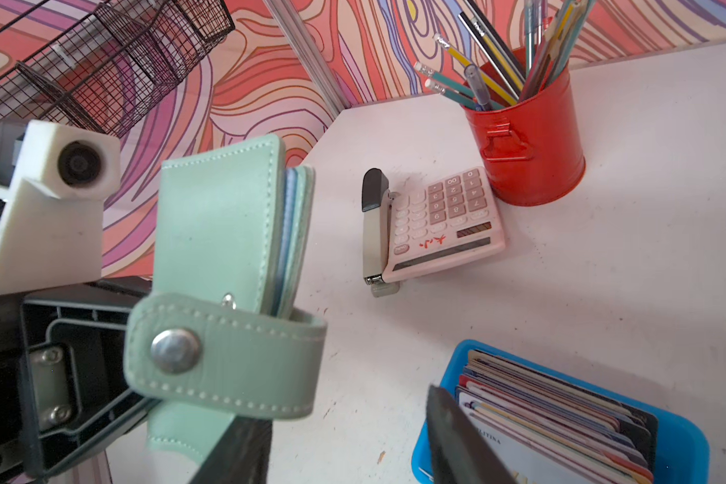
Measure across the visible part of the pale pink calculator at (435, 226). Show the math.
True span ≈ 11.7 cm
Endpoints: (390, 240), (497, 207)
Span in the image = sqrt((497 - 390)^2 + (240 - 207)^2) = 112 px
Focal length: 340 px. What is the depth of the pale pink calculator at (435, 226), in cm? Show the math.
Depth = focal length * true span / span in the image = 340 * 11.7 / 112 = 35.5 cm
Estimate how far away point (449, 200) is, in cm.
38.2
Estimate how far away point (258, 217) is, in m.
0.106
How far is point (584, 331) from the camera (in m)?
0.254
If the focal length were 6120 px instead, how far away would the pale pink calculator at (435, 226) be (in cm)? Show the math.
Depth = focal length * true span / span in the image = 6120 * 11.7 / 112 = 639.3 cm
